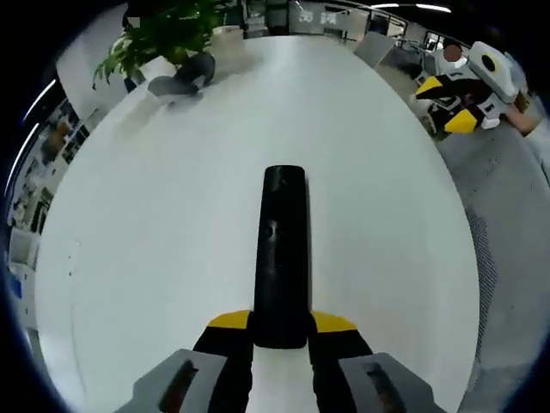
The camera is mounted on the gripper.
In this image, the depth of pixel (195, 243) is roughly 15.2 cm.
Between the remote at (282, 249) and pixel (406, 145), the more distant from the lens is pixel (406, 145).
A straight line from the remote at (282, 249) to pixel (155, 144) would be 27.1 cm long.
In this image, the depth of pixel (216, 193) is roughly 17.4 cm.
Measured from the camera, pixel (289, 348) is 9.8 cm away.
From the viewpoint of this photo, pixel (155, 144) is 22.2 cm away.
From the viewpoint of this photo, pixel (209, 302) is 13.0 cm away.
